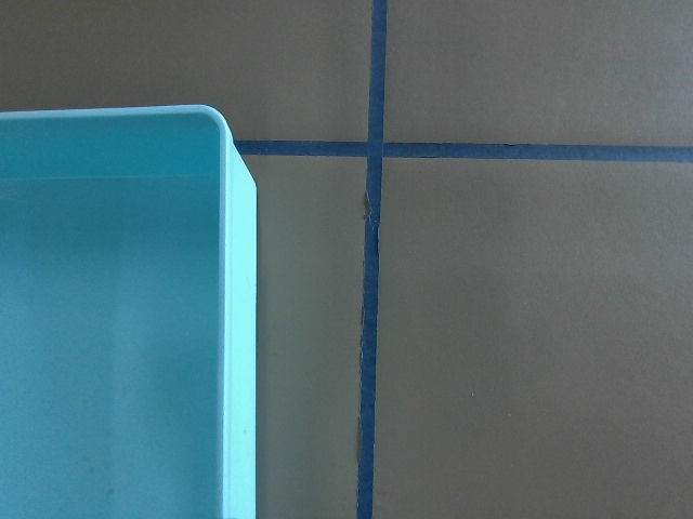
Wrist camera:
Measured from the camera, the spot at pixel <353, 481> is 33 centimetres away.
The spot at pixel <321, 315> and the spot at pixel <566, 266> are 17 centimetres apart.
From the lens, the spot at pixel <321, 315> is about 33 centimetres away.
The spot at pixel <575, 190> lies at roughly 33 centimetres from the camera.
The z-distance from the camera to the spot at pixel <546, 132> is 33 centimetres.
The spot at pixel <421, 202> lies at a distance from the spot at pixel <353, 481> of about 19 centimetres.
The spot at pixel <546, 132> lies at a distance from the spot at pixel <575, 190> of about 4 centimetres.
